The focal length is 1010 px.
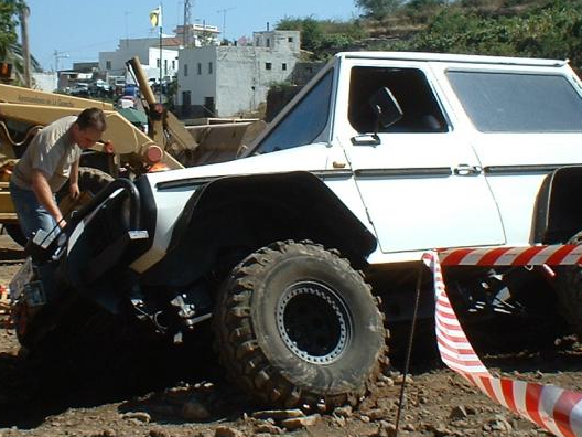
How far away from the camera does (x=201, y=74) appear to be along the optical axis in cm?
6167

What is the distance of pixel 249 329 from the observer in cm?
511

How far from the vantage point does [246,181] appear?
5.49 metres

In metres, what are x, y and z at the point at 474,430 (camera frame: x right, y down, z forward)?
(0.91, 1.05, 4.98)

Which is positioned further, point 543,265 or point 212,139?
point 212,139

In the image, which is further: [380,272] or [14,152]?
[14,152]

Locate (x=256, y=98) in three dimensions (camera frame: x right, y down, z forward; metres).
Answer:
(-2.06, -7.08, 60.23)

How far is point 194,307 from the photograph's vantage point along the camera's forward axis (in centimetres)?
552

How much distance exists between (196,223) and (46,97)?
20.1ft

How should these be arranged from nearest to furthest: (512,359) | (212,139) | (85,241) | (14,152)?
(85,241), (512,359), (14,152), (212,139)

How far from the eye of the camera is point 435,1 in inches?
2791

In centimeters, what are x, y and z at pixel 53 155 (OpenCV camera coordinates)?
(-177, -47, 754)

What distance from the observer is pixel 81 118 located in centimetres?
745

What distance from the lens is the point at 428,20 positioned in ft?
207

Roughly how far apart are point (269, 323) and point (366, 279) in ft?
3.63

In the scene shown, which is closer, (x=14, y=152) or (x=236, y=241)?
(x=236, y=241)

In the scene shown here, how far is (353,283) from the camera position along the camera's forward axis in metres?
5.48

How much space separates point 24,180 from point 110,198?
2425 millimetres

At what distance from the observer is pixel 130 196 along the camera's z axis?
5380mm

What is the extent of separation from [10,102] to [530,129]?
625 cm

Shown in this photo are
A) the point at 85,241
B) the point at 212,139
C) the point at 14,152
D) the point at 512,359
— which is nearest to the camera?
the point at 85,241

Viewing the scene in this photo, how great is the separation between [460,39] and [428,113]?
37.6 metres

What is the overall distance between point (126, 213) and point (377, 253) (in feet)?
4.75
